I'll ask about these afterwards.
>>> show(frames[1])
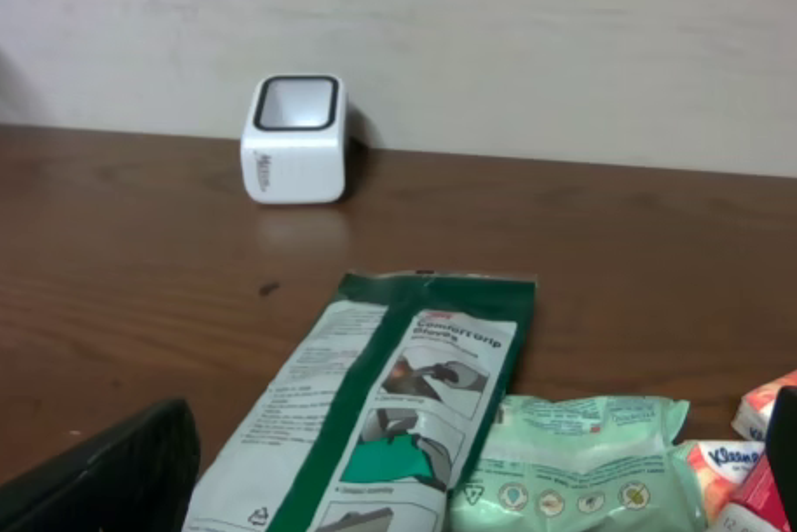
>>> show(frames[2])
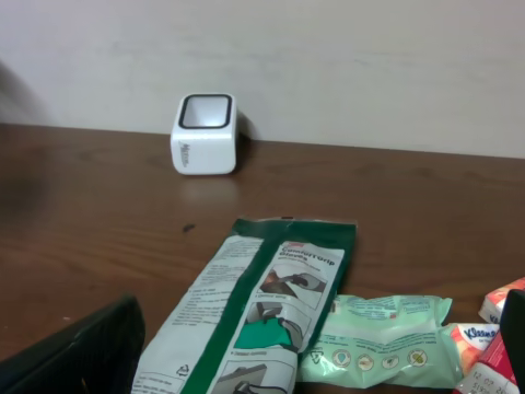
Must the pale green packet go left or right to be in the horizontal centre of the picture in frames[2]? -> left
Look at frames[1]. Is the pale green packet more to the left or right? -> right
